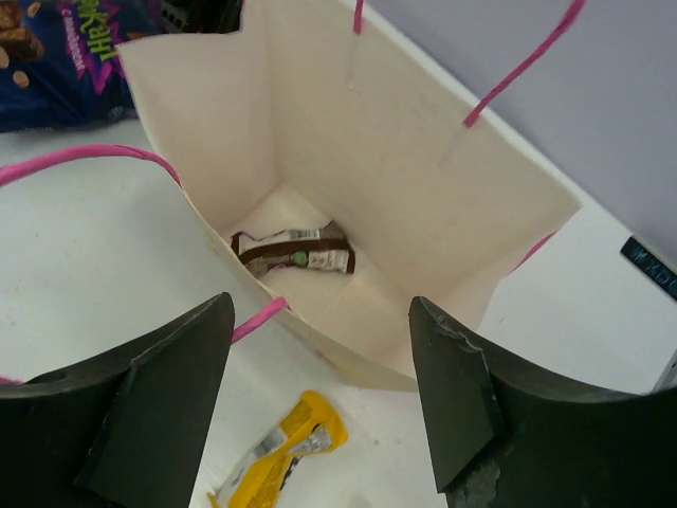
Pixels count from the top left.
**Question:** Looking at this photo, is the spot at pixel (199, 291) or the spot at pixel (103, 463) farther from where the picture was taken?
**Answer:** The spot at pixel (199, 291).

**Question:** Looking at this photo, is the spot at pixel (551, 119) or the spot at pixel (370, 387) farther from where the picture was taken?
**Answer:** The spot at pixel (551, 119).

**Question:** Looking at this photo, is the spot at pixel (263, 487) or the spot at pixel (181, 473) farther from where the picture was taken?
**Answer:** The spot at pixel (263, 487).

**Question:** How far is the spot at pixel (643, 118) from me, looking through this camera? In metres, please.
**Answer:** Approx. 0.420 meters.

